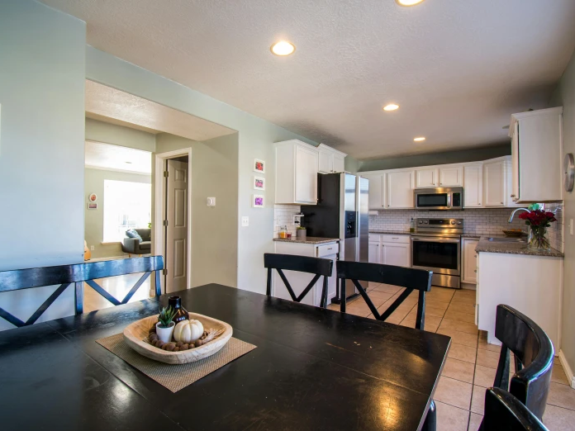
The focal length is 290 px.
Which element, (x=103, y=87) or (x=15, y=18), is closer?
(x=15, y=18)

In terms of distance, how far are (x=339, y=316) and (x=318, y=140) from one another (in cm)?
377

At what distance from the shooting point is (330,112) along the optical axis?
346 centimetres

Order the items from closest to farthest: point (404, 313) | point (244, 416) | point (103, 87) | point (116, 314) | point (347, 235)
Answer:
point (244, 416) < point (116, 314) < point (103, 87) < point (404, 313) < point (347, 235)

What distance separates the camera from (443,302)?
14.0 ft

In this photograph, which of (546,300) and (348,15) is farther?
(546,300)

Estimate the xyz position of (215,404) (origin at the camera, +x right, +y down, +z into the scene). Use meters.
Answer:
(-0.19, 0.50, 0.76)

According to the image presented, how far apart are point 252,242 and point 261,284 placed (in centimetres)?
56

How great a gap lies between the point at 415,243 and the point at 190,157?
4.21 metres

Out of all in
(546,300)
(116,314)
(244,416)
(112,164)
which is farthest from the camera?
(112,164)

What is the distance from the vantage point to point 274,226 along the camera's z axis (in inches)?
156

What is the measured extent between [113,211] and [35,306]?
730 cm

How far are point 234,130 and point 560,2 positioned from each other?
2666mm

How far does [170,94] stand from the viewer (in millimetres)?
2598

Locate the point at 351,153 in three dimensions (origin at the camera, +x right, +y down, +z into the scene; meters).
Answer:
(1.22, -1.21, 5.72)

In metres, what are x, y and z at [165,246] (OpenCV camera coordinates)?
(-1.83, 0.46, 4.29)

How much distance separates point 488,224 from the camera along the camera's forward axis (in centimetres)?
543

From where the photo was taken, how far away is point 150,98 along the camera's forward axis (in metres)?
2.44

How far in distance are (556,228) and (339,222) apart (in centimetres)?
226

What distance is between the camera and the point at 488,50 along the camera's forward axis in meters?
2.17

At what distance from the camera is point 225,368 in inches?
36.6

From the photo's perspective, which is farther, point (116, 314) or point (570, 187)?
point (570, 187)

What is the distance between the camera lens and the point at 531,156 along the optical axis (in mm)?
2759
